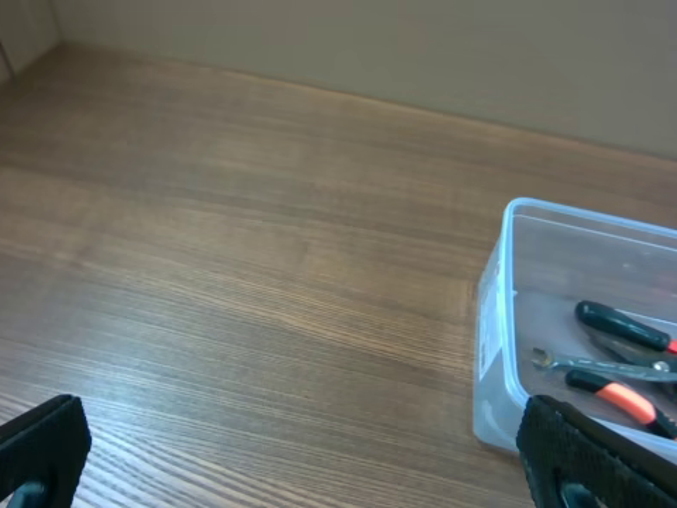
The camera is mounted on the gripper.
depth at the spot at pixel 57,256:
42 cm
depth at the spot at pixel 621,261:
40 cm
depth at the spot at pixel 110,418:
33 cm
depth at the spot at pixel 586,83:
57 cm
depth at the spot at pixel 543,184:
55 cm
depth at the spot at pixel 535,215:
38 cm
